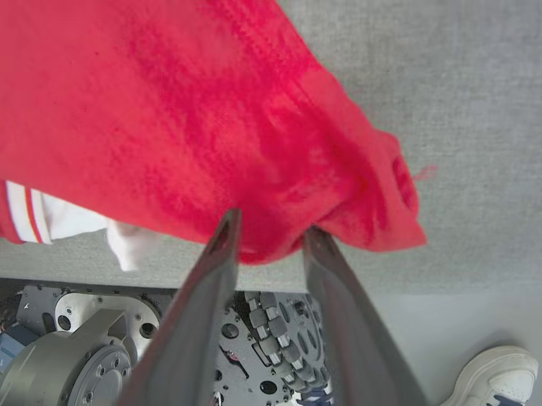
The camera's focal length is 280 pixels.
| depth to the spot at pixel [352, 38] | 10.6 cm |
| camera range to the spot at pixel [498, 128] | 11.1 cm |
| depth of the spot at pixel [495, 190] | 11.7 cm |
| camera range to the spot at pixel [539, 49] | 9.9 cm |
